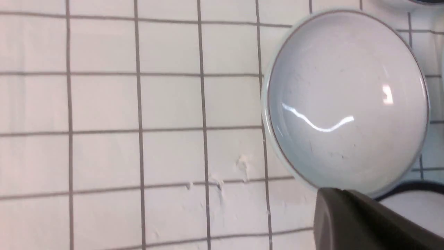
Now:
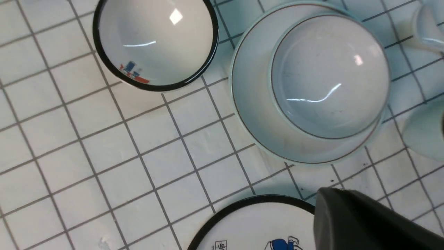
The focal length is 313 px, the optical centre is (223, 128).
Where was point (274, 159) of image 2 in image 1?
out of view
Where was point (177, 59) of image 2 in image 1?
out of view
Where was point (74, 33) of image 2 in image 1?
out of view
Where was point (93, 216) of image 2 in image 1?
[243, 126]
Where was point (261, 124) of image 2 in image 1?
out of view
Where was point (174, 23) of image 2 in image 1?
out of view
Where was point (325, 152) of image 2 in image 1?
out of view
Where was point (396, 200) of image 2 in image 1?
out of view
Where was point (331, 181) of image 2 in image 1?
out of view
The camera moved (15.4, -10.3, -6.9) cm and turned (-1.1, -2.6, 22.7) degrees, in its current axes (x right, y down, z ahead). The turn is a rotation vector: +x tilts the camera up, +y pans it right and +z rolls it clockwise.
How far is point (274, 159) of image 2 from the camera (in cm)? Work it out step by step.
Match in image 1: out of view, so can't triangulate
Depth by eye ≈ 34.7 cm
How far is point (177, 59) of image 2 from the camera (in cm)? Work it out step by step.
Match in image 1: out of view, so can't triangulate
Depth by eye ≈ 31.6 cm
